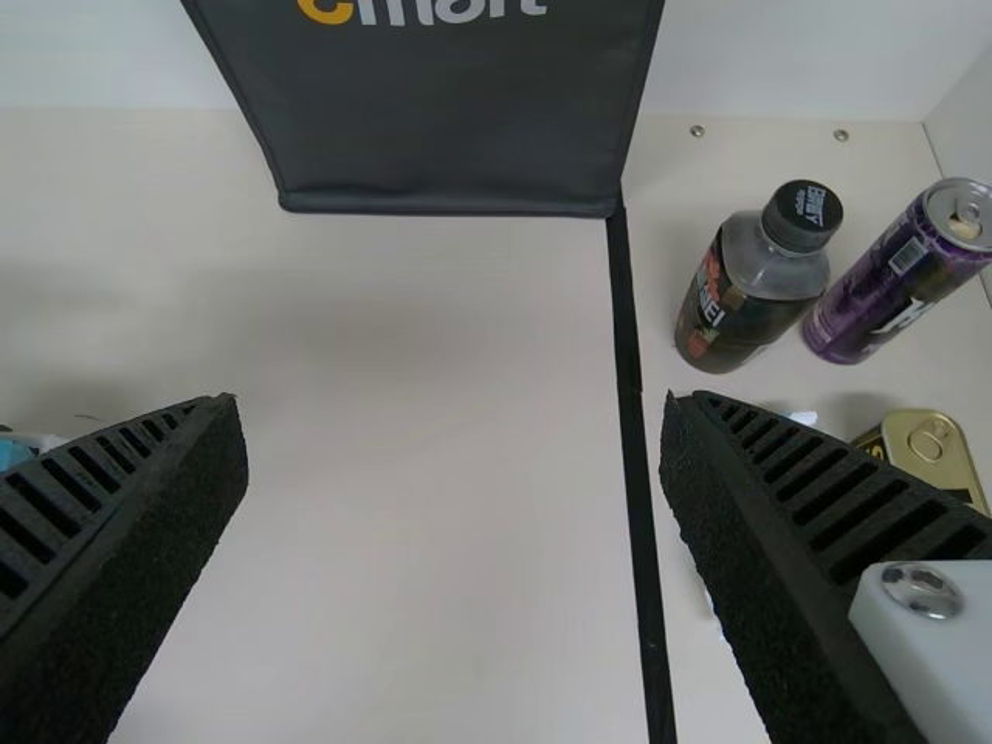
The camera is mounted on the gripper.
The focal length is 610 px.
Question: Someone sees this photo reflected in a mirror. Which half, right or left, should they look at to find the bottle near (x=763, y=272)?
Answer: left

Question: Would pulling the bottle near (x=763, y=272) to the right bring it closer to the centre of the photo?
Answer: no

